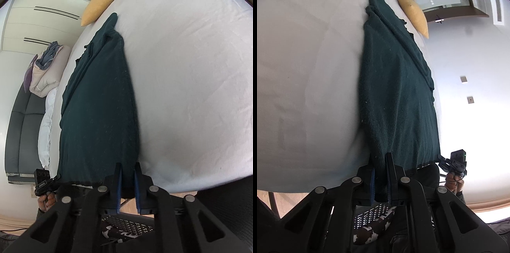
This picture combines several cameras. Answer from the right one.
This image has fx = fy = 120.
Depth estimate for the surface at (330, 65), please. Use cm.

9.0 cm

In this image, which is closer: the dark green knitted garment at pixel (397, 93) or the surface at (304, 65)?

the surface at (304, 65)

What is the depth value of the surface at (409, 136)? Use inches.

7.7 in

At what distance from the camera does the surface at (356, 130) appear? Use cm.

11.2 cm

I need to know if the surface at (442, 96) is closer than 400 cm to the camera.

yes

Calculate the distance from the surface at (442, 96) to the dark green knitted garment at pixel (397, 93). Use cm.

177.3 cm

